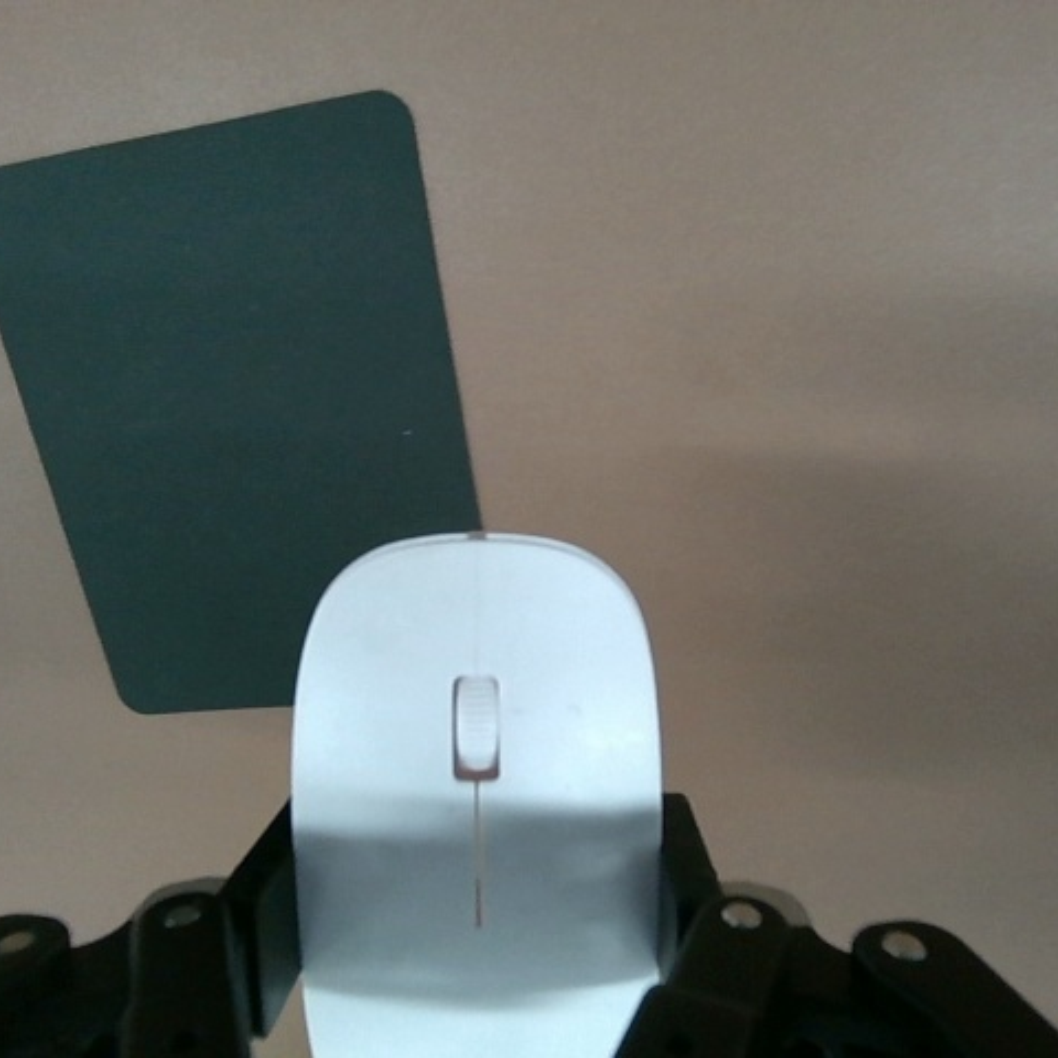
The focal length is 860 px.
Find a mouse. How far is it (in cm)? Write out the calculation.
Position in the image: (477, 728)
Opposite edges: (294, 795), (660, 795)
Apparent span = 660 - 294 = 366 px
Physical span: about 5.5 cm
Depth = focal length * physical span / apparent span = 860 * 5.5 / 366 = 12.9 cm
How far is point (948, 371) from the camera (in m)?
0.27
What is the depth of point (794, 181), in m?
0.26
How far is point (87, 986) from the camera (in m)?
0.11
